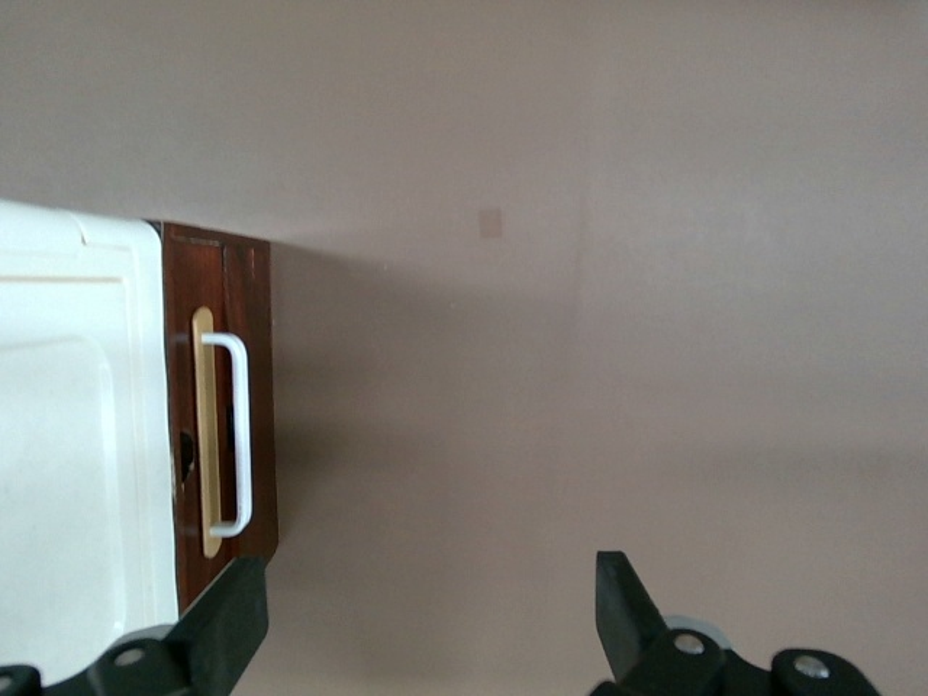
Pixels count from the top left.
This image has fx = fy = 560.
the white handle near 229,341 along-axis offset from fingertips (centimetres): 29
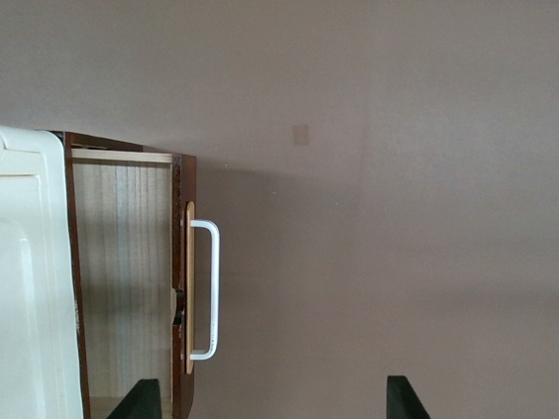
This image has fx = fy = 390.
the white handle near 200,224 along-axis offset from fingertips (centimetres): 28
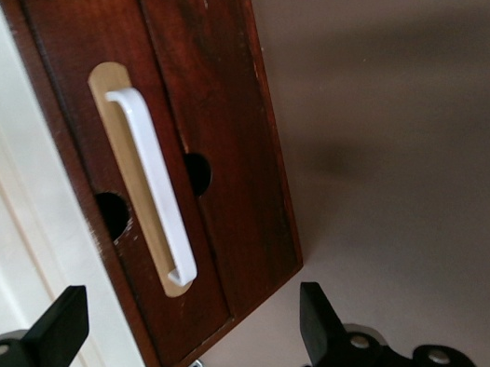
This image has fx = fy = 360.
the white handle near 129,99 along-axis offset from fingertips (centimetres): 10
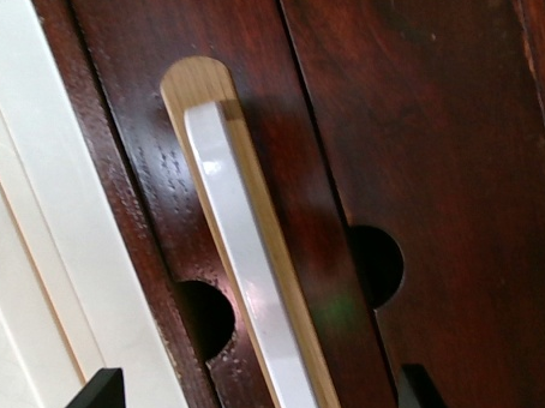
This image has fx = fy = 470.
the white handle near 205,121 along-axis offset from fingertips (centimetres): 2
